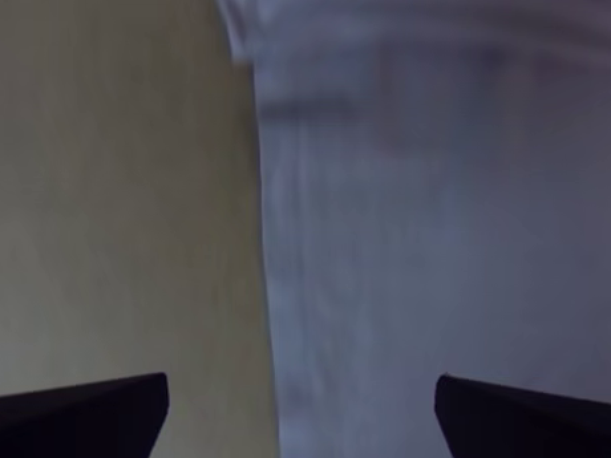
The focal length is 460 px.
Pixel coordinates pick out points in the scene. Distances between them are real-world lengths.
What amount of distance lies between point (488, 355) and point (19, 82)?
0.308m

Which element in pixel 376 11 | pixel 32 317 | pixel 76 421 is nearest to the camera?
pixel 76 421

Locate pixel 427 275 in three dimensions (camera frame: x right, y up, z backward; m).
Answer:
(0.065, -0.024, -0.240)

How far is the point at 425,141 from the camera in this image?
245 mm

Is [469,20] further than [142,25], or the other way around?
[469,20]

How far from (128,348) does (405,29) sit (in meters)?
0.233

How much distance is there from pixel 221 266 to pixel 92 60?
13.3cm

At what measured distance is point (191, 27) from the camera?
22.6cm

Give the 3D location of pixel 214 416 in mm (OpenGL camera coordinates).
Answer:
(-47, -95, -218)

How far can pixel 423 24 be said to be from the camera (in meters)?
0.250

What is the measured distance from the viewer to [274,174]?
0.230 m

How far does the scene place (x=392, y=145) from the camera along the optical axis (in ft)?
0.792

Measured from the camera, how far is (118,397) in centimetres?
7.8

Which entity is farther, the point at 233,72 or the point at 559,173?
the point at 559,173

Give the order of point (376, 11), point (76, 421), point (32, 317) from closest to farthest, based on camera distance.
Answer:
point (76, 421) → point (32, 317) → point (376, 11)

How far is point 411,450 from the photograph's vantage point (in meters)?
0.233

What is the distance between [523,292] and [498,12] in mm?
181

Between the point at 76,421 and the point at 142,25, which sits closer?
the point at 76,421

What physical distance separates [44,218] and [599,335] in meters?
0.345

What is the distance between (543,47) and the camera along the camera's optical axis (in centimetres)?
26.4

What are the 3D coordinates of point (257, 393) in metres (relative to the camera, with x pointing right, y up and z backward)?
(-0.025, -0.083, -0.222)

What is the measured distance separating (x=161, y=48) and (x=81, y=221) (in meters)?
0.100

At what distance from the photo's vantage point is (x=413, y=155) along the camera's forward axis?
9.57 inches
